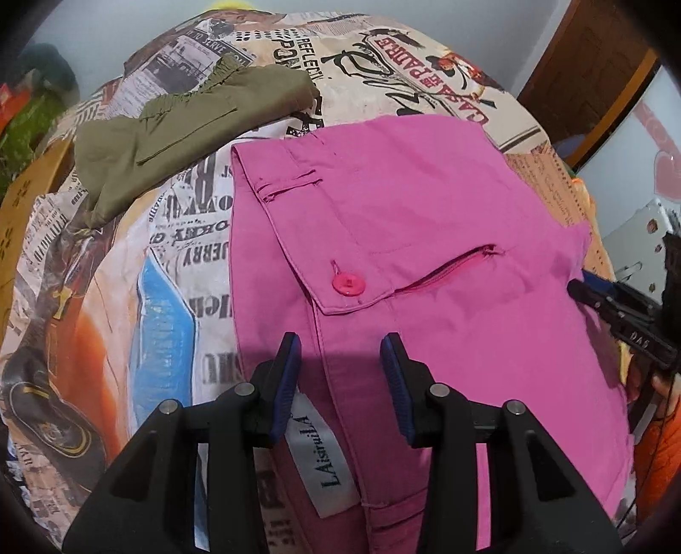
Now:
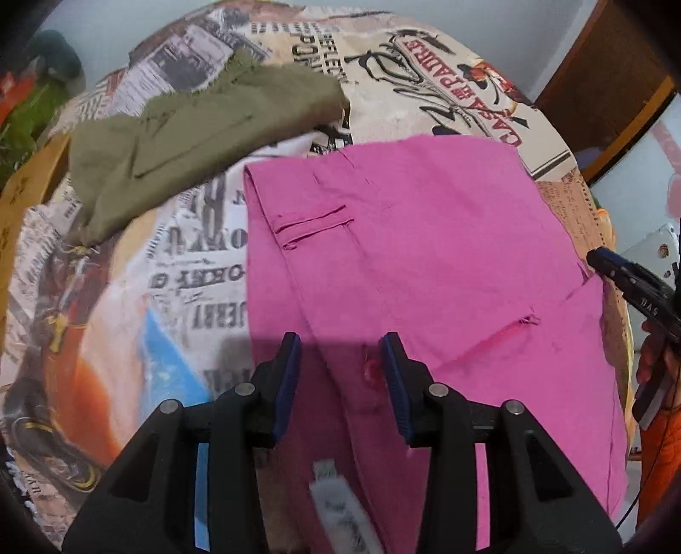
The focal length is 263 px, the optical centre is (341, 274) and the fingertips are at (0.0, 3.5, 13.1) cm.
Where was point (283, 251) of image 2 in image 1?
[262, 203]
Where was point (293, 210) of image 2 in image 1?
[272, 174]
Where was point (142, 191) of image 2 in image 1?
[142, 175]
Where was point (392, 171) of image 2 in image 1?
[357, 144]
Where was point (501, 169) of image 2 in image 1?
[464, 141]
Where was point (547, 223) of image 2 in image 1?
[515, 185]
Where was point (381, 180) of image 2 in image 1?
[348, 152]
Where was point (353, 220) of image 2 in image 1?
[321, 180]
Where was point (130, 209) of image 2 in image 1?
[132, 190]
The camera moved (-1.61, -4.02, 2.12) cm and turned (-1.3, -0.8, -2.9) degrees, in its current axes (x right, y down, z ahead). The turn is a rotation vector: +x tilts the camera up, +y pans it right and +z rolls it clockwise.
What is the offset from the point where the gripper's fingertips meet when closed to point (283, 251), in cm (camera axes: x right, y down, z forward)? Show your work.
In image 1: (262, 203)
Lens distortion: too large to triangulate
Estimated depth ≈ 14.3 cm
Right of the camera ≈ -3.3 cm
Down from the camera ≈ -1.3 cm
From the fingertips = (right, down, depth) - fingertips = (-3.3, -1.3, 14.3) - (0.0, 3.5, 13.1) = (-3.3, -4.8, 1.2) cm
Between the fingers? no
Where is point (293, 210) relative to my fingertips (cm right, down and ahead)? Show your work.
In image 1: (272, 174)
Lens distortion: too large to triangulate
Estimated depth ≈ 15.7 cm
Right of the camera ≈ -3.0 cm
Down from the camera ≈ -4.0 cm
From the fingertips = (right, down, depth) - fingertips = (-3.0, -4.0, 15.7) - (0.0, 3.5, 13.1) = (-3.0, -7.5, 2.6) cm
Between the fingers? no
